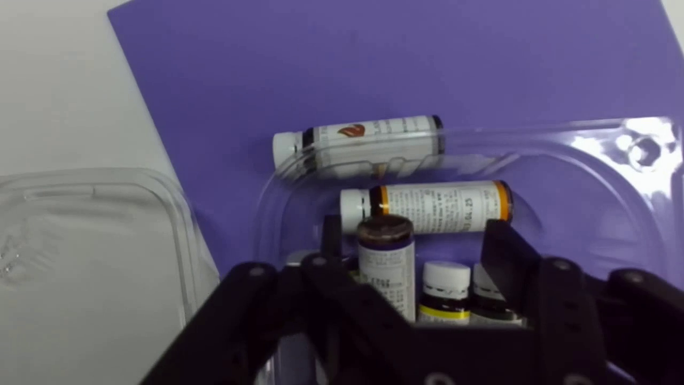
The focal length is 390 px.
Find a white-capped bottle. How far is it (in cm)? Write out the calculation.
Position in the image: (452, 206)
Endpoints: (340, 212), (512, 204)
Apparent size = √((512 − 340)² + (212 − 204)²) = 172 px
True size ≈ 7.7 cm
Distance from the camera = focal length × true size / apparent size = 390 × 7.7 / 172 = 17.5 cm
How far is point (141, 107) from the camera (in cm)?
20.1
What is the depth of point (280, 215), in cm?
19.9
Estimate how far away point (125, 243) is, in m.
0.203
